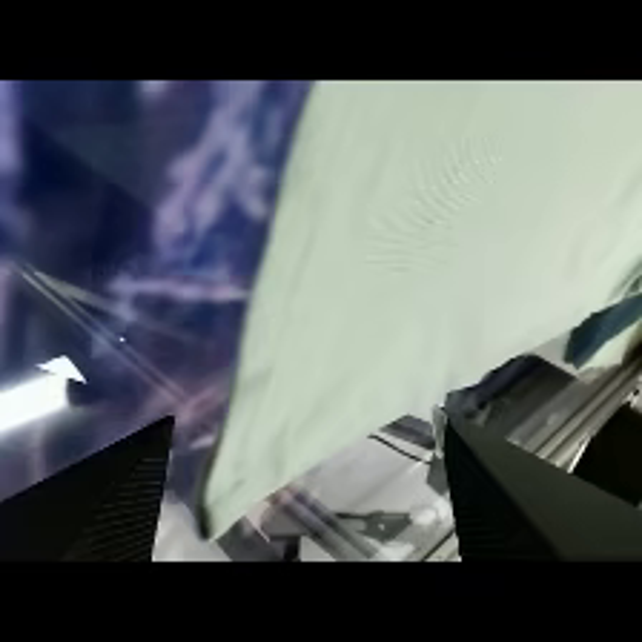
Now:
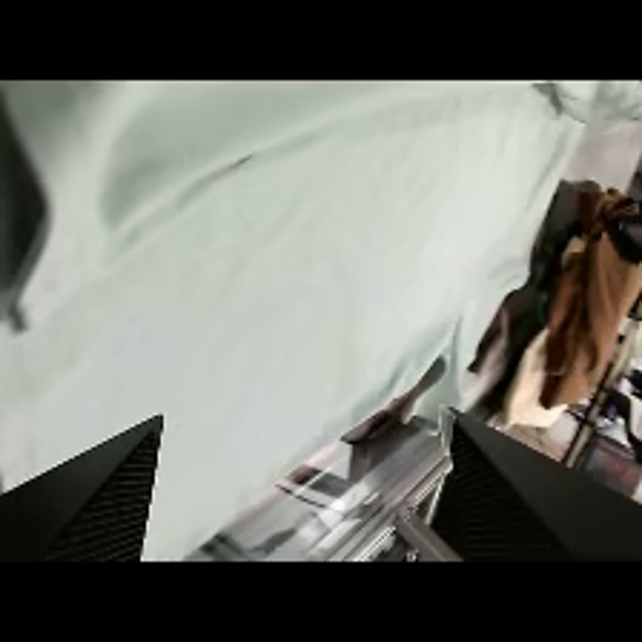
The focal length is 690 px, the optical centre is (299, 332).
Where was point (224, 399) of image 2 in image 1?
[373, 340]
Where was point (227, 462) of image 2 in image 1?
[365, 431]
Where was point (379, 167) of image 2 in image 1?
out of view
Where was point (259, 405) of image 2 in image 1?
[417, 351]
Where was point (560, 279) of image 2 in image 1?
out of view
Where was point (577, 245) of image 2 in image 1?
out of view
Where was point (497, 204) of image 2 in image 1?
out of view
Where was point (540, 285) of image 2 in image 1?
out of view
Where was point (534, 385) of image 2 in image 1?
out of view
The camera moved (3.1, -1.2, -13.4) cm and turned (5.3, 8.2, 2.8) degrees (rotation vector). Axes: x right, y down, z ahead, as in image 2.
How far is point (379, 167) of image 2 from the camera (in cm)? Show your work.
Same point in image 1: out of view, so can't triangulate
Depth ≈ 38.4 cm
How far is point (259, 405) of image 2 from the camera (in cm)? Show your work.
Same point in image 1: (417, 351)
Lens distortion: small
Corrected for the turn = (417, 351) rotated by (-5.3, -8.2, -2.8) degrees = (320, 411)
Parallax in x = 320 − 259 = 61 px
Pixels from centre = 320 − 299 = 21 px
Depth = (focal length × move right − pixels from centre × move ahead) ÷ parallax = (690 × 3.1 − 21 × (-13.4)) ÷ 61 = (2139 − (-281.4)) ÷ 61 = 2420.4 ÷ 61 = 39.7 cm
